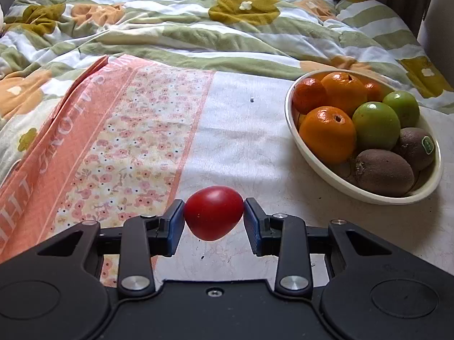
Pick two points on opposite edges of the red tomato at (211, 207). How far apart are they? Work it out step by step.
True span ≈ 2.7 cm
Edge pixels: (199, 190), (229, 232)
Span in pixels = sqrt((229 - 199)^2 + (232 - 190)^2) = 52 px
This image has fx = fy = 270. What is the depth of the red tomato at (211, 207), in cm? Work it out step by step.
Depth = focal length * true span / span in pixels = 270 * 2.7 / 52 = 14.0 cm
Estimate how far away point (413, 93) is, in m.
0.63
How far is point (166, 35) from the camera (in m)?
0.77
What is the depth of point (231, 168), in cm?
25.7
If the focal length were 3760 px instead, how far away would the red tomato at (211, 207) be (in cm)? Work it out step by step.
Depth = focal length * true span / span in pixels = 3760 * 2.7 / 52 = 195.2 cm
